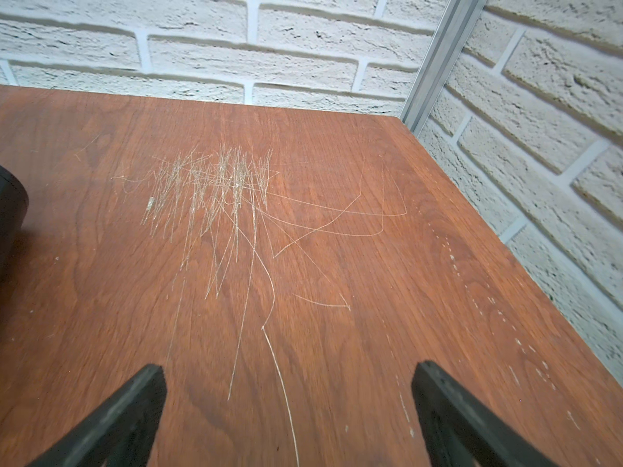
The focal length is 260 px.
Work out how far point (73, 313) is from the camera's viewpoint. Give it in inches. roughly 6.6 inches
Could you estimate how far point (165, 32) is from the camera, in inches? roughly 13.6 inches
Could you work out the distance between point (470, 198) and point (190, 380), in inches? roughly 16.0 inches
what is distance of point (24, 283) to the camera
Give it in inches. roughly 6.8 inches
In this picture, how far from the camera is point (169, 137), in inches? roughly 12.2 inches
